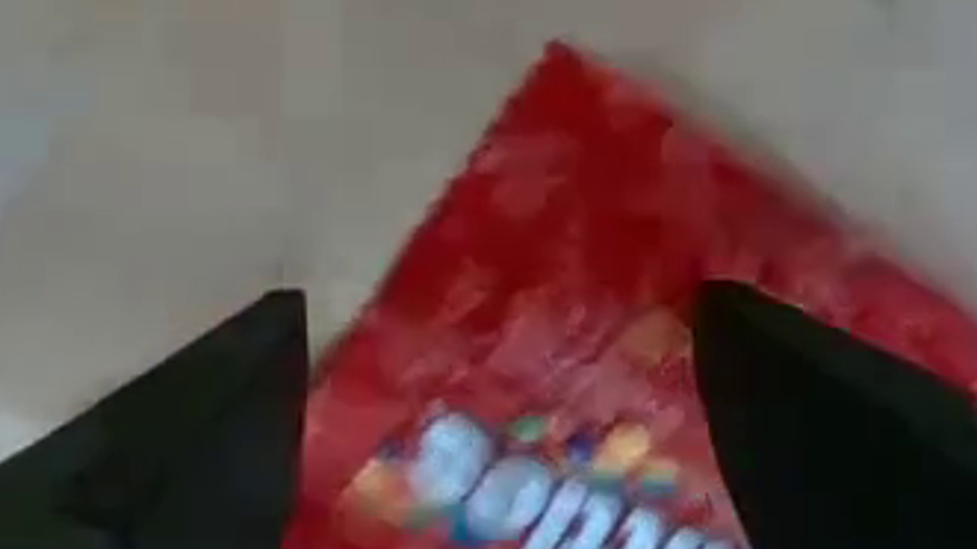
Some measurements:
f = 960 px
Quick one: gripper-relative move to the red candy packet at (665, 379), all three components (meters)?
Right by 0.020 m, down by 0.009 m, forward by 0.006 m.
